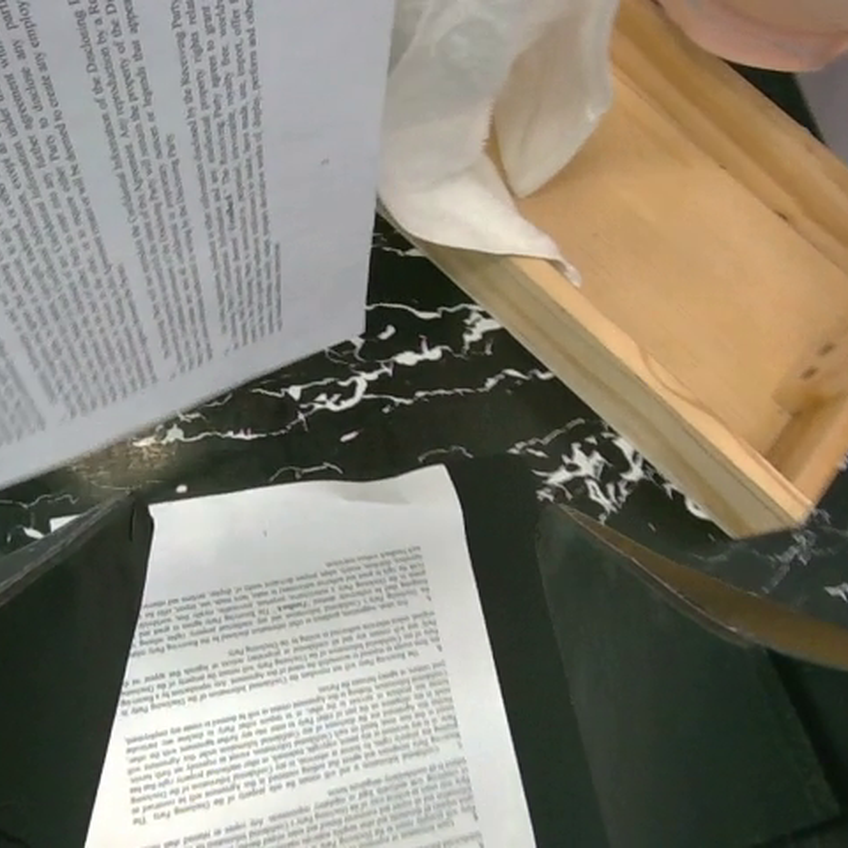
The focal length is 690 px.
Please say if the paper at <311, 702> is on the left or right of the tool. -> left
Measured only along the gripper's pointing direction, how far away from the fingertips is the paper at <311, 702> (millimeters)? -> 36
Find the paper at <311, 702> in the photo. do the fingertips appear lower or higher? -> higher
